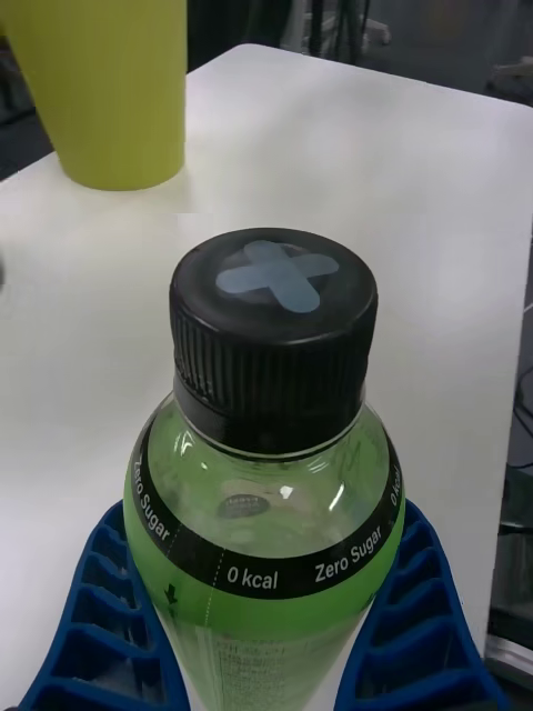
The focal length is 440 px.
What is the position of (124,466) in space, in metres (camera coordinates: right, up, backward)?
(-0.098, -0.076, -0.306)

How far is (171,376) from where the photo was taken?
1.172 ft

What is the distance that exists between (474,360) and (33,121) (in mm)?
2413

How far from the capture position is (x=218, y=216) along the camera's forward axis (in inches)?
19.81

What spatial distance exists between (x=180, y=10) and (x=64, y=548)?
0.49 metres

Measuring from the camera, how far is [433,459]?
1.069 feet

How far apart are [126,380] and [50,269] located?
164 mm

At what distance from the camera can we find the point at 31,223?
47.2 cm

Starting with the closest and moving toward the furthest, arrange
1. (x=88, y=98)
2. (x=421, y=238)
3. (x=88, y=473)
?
1. (x=88, y=473)
2. (x=88, y=98)
3. (x=421, y=238)

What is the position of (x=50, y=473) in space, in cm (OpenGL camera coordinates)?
(-14.7, -8.0, -29.8)

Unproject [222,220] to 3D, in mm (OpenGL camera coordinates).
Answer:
(-48, 157, -499)

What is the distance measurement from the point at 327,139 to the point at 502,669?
792 mm

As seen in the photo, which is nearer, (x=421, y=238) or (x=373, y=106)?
(x=421, y=238)

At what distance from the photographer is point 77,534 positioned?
27.5 cm

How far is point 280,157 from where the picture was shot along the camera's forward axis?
60.3cm

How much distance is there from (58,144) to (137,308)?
24.9 centimetres

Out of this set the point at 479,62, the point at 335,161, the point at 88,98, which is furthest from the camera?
the point at 479,62

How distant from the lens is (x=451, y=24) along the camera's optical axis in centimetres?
378.5

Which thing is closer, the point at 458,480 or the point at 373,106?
the point at 458,480

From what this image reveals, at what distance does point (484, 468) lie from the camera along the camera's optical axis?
324mm

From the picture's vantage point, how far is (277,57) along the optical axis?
861 millimetres

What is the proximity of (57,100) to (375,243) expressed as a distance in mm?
367

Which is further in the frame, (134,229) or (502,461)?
(134,229)
